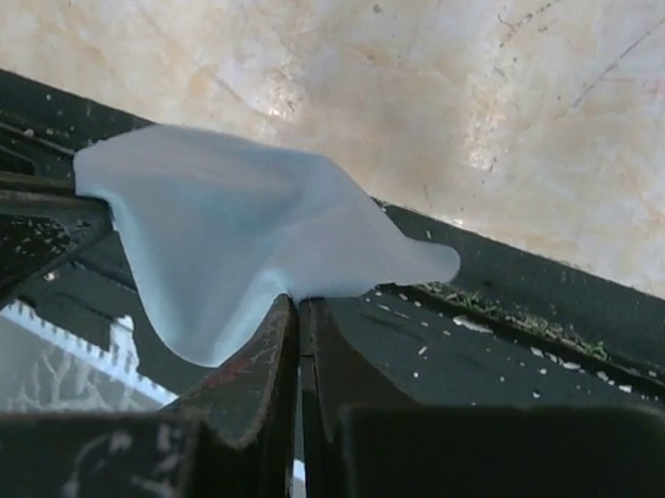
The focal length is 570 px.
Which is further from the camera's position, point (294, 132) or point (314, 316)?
point (294, 132)

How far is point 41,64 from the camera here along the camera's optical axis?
343mm

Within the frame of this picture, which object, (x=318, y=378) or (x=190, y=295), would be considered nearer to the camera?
(x=318, y=378)

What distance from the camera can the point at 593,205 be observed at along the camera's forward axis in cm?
24.4

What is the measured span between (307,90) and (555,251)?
141mm

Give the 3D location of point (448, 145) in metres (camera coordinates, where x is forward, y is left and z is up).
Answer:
(0.261, -0.053, 0.048)

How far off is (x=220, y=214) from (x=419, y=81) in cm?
13.2

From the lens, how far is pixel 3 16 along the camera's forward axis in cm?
34.7

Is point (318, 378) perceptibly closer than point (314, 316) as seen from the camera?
Yes

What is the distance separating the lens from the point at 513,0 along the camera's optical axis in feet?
0.778

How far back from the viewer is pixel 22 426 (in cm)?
3.3

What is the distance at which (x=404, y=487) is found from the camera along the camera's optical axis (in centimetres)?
3.2

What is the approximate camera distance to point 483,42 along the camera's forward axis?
24.5cm

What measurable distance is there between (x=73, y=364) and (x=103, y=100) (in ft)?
0.588

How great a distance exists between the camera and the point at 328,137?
0.927 ft

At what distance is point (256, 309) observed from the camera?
15.5cm

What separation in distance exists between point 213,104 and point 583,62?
0.183 meters

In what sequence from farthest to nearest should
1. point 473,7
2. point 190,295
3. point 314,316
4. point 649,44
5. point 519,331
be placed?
point 519,331, point 473,7, point 649,44, point 190,295, point 314,316

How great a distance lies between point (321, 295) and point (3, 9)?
0.331 metres

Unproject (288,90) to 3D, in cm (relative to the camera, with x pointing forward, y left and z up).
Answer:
(28.5, 2.3, 8.1)

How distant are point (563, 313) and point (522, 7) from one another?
139mm

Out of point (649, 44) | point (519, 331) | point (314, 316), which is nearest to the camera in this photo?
point (314, 316)

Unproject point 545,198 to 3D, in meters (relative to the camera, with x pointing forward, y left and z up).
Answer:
(0.251, -0.094, 0.022)
